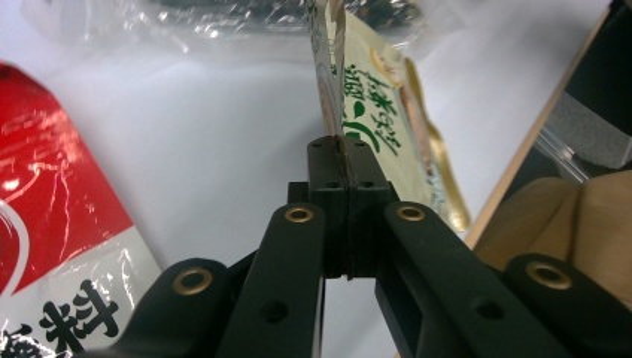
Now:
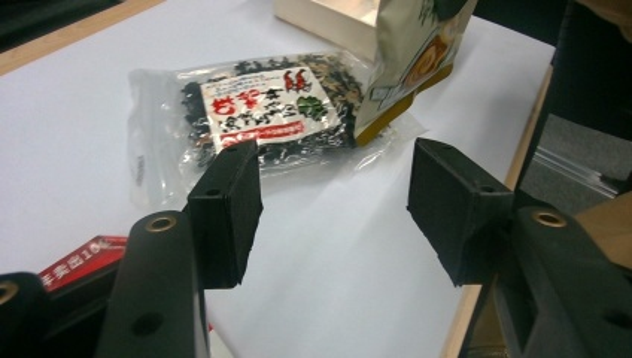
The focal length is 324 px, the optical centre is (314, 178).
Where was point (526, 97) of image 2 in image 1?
[580, 31]
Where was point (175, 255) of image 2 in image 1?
on the gripper
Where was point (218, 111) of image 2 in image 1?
out of view
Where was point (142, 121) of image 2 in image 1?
out of view
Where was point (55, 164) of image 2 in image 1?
out of view
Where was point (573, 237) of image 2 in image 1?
on the gripper
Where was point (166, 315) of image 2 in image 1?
on the gripper
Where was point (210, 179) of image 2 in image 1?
on the gripper
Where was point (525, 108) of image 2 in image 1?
[575, 43]
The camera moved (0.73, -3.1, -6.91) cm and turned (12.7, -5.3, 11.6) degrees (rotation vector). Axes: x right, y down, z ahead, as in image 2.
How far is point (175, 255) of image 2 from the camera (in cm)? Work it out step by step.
Match in image 1: it moves with the camera, so can't triangulate
Depth by eye ≈ 6.4 cm
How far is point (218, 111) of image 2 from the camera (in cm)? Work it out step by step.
Match in image 1: out of view, so can't triangulate
Depth by eye ≈ 31.4 cm
